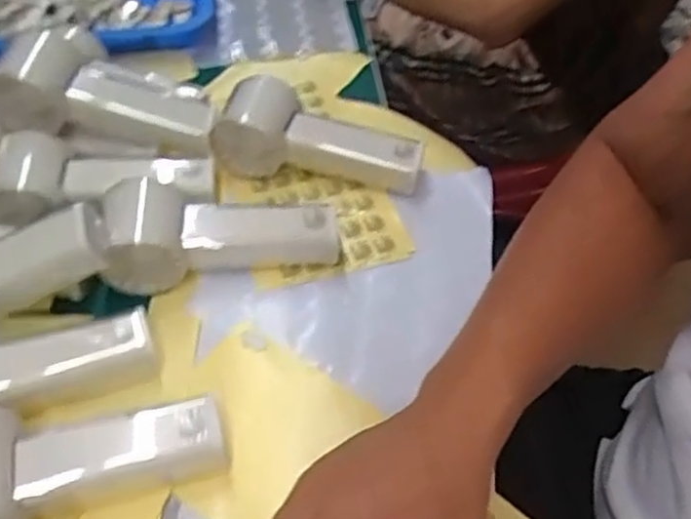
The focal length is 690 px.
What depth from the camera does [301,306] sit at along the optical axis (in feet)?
1.465

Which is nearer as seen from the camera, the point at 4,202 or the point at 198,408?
the point at 198,408

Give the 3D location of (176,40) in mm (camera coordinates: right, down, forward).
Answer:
(-155, -201, 642)

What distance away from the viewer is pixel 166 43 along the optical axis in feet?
2.097

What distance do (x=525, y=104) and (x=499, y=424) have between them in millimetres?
589

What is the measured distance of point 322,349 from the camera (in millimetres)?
425

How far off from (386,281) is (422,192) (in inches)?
3.58

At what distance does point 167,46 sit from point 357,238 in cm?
29.5

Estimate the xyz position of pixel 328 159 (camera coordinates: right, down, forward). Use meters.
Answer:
(-0.012, -0.073, 0.508)

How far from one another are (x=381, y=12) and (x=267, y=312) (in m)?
0.532

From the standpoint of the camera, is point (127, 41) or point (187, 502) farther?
point (127, 41)

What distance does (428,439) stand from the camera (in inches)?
12.10

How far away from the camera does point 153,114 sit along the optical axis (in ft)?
1.627

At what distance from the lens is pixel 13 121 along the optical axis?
0.492m

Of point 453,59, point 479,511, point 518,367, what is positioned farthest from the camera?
point 453,59

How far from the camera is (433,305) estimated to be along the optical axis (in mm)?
452

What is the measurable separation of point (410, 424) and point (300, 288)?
0.156 meters

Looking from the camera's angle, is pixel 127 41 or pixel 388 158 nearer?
pixel 388 158

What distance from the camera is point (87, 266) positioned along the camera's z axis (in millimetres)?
400

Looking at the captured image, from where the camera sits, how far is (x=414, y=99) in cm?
87.8

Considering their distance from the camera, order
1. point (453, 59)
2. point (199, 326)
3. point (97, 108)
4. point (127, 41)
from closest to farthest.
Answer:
point (199, 326) → point (97, 108) → point (127, 41) → point (453, 59)

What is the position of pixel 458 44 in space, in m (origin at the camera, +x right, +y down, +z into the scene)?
(0.136, -0.258, 0.832)
